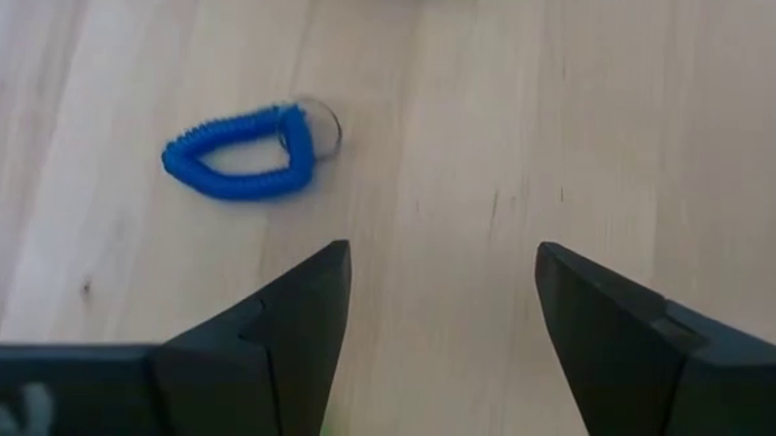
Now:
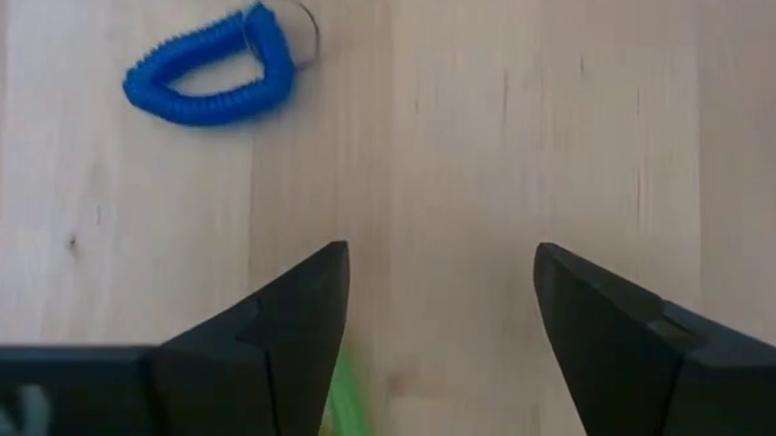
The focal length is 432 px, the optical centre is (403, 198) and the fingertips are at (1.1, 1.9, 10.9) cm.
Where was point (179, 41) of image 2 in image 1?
[219, 124]
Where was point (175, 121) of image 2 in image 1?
[205, 193]
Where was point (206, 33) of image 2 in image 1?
[243, 120]
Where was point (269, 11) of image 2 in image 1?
[301, 111]
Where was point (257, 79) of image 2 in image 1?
[282, 167]
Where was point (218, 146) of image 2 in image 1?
[237, 219]
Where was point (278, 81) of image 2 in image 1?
[300, 169]
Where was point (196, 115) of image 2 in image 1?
[225, 190]
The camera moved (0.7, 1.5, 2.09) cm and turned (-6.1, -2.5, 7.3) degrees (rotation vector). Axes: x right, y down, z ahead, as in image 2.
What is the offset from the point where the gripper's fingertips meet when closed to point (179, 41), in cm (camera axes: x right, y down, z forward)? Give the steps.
Match in image 1: (219, 124)
Lens distortion: small
Without the rotation = (219, 124) rotated by (6.1, 2.5, -7.3) degrees = (226, 101)
Disparity in y = 101 − 41 = 60 px
Pixels from centre = 101 − 198 = -97 px
Depth = (focal length × move down − pixels from centre × move ahead) / disparity = (432 × 1.5 − (-97) × 2.09) / 60 = (648 − (-202.73)) / 60 = 850.73 / 60 = 14.2 cm
Right of the camera = (x − centre x) × depth / focal length = (179 − 403) × 14.2 / 432 = -7.4 cm
Down from the camera = (y − centre y) × depth / focal length = (41 − 198) × 14.2 / 432 = -5.2 cm
Offset = (right, down, depth) − fingertips = (-7.4, -5.2, 14.2) − (1.1, 1.9, 10.9) = (-8.5, -7.1, 3.3) cm
Would the fingertips close on that exact spot? no
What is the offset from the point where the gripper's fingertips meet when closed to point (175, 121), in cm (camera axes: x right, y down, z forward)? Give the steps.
Match in image 1: (205, 193)
Lens distortion: small
Without the rotation = (205, 193) rotated by (6.1, 2.5, -7.3) degrees = (225, 171)
Disparity in x = 225 − 175 = 50 px
Pixels from centre = 225 − 403 = -178 px
Depth = (focal length × move right − pixels from centre × move ahead) / disparity = (432 × 0.7 − (-178) × 2.09) / 50 = (302.4 − (-372.02)) / 50 = 674.42 / 50 = 13.5 cm
Right of the camera = (x − centre x) × depth / focal length = (175 − 403) × 13.5 / 432 = -7.1 cm
Down from the camera = (y − centre y) × depth / focal length = (121 − 198) × 13.5 / 432 = -2.4 cm
Offset = (right, down, depth) − fingertips = (-7.1, -2.4, 13.5) − (1.1, 1.9, 10.9) = (-8.2, -4.3, 2.6) cm
Would the fingertips close on that exact spot? no
